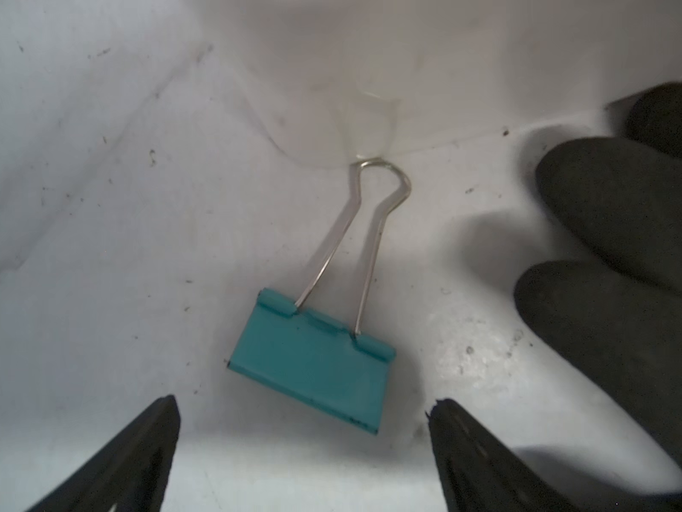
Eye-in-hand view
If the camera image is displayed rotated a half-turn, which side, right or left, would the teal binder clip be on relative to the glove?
right
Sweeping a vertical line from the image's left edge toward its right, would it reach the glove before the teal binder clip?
no
